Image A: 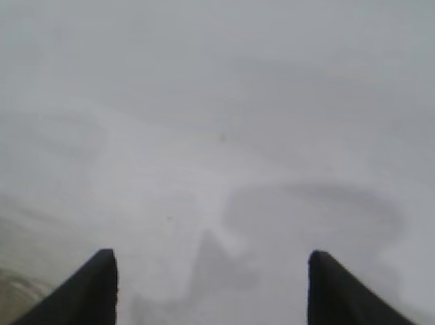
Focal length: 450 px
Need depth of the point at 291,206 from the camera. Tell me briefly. Estimated at 233mm.
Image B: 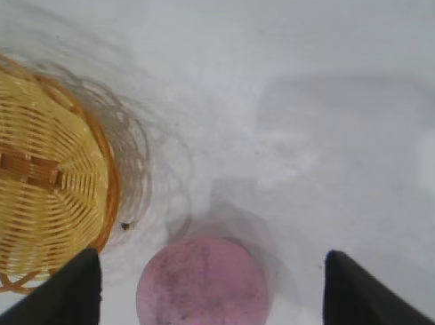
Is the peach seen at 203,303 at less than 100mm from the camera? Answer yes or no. no
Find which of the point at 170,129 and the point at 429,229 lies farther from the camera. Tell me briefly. That would be the point at 170,129.
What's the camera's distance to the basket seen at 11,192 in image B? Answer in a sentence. The camera is 261mm from the basket seen at 11,192 in image B.
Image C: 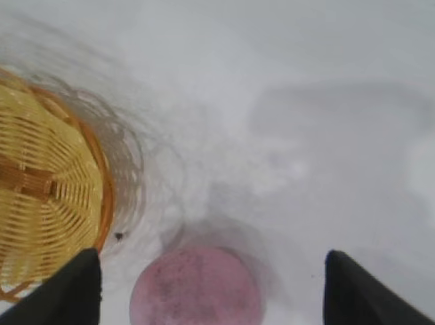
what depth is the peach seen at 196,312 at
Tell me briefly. Close to 199mm.
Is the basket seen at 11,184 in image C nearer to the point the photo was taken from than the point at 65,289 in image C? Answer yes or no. no
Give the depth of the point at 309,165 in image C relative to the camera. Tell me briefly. Roughly 230mm from the viewpoint.
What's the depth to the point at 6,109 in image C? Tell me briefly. Roughly 253mm from the viewpoint.
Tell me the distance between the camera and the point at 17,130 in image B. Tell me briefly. Somewhere near 256mm.
